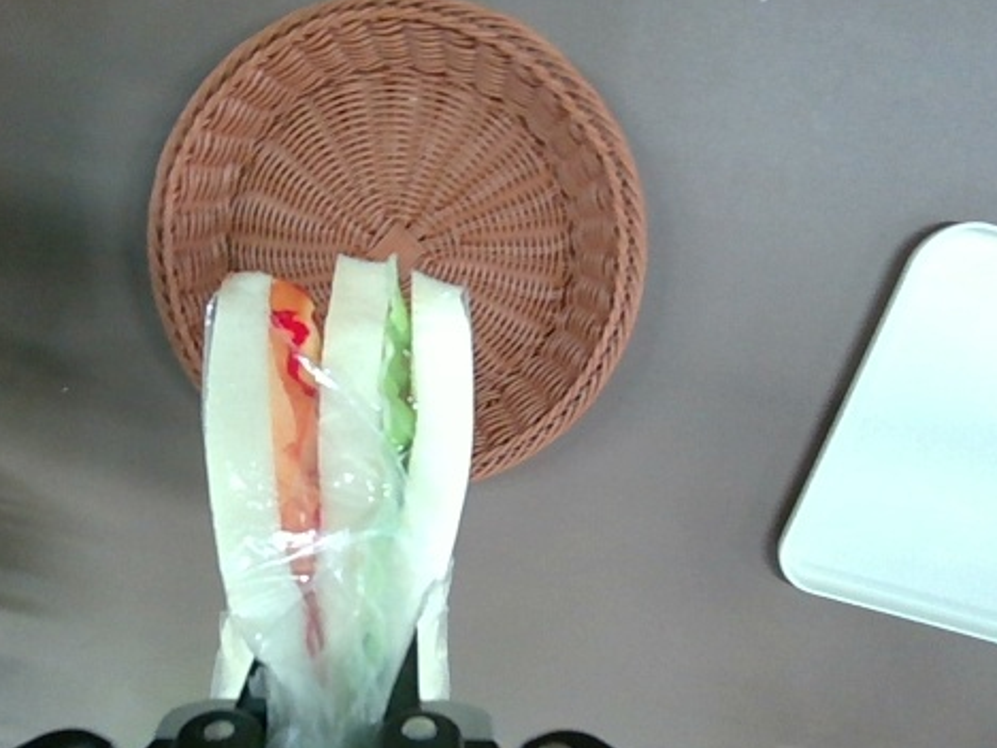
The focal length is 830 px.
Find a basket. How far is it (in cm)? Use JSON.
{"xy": [397, 214], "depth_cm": 51.4}
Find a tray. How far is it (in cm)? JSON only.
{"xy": [966, 457], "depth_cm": 54.4}
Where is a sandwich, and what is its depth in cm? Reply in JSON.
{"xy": [335, 448], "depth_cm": 15.1}
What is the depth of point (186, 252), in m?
0.51
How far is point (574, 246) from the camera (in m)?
0.51
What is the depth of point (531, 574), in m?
0.60
